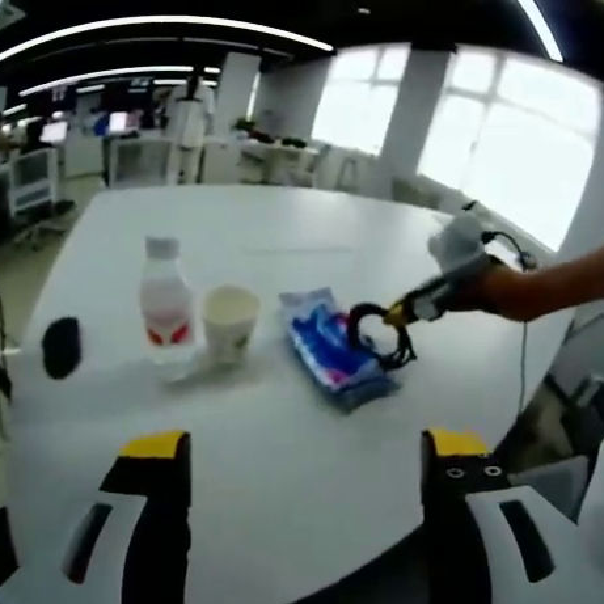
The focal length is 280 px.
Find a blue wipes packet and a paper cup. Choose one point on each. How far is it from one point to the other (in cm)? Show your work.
Blue wipes packet: pixel (347, 374), depth ≈ 34.4 cm
Paper cup: pixel (232, 307), depth ≈ 31.9 cm
Difference in the image plane ≈ 16.2 cm
Depth difference = 34.4 − 31.9 = 2.5 cm
Straight-line distance = √(difference in the image plane² + depth difference²) = √(16.2² + 2.5²) = 16.4 cm
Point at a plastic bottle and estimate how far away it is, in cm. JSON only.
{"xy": [168, 307], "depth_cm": 23.5}
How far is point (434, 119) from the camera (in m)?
2.305
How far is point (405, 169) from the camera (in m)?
2.830
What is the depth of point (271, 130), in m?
5.063
